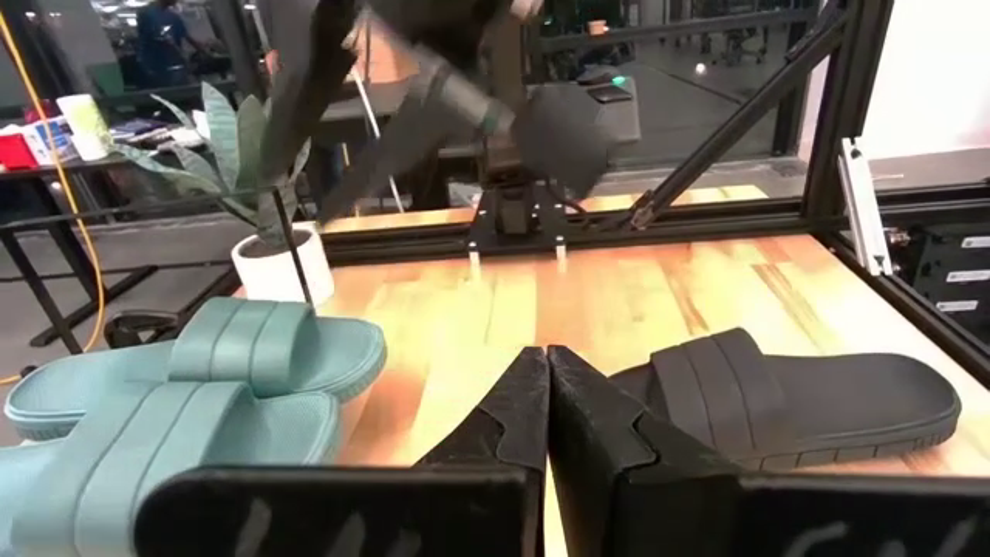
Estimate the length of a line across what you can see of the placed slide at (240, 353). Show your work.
Physical span ≈ 24.8 cm
Endpoints: (17, 384), (382, 335)
Apparent span = sqrt((382 - 17)^2 + (384 - 335)^2) = 368 px
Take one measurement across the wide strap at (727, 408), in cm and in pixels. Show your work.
Physical span ≈ 8.0 cm
Endpoints: (704, 338), (743, 454)
Apparent span = sqrt((743 - 704)^2 + (454 - 338)^2) = 122 px
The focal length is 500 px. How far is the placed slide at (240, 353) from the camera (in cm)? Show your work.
Depth = focal length * physical span / apparent span = 500 * 24.8 / 368 = 33.7 cm
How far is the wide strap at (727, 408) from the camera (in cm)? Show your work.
Depth = focal length * physical span / apparent span = 500 * 8.0 / 122 = 32.8 cm
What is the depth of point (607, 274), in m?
0.58
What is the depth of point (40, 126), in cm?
190.4
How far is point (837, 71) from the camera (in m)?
0.52
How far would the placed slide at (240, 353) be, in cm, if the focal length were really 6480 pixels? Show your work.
Depth = focal length * physical span / apparent span = 6480 * 24.8 / 368 = 436.7 cm
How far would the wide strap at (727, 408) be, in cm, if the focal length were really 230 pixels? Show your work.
Depth = focal length * physical span / apparent span = 230 * 8.0 / 122 = 15.1 cm
